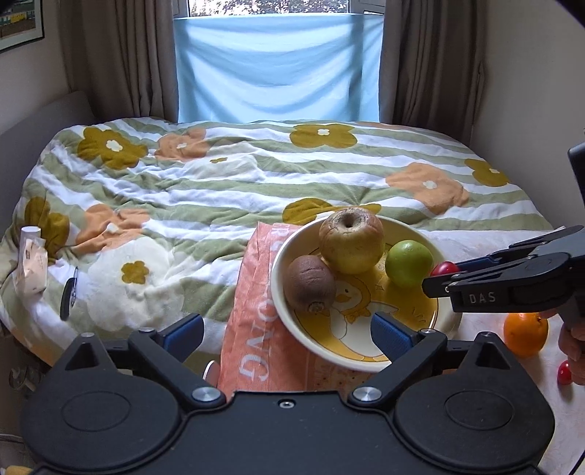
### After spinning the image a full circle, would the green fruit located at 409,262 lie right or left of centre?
right

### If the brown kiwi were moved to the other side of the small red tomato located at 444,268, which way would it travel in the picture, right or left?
right

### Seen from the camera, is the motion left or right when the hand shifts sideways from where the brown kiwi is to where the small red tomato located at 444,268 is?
right

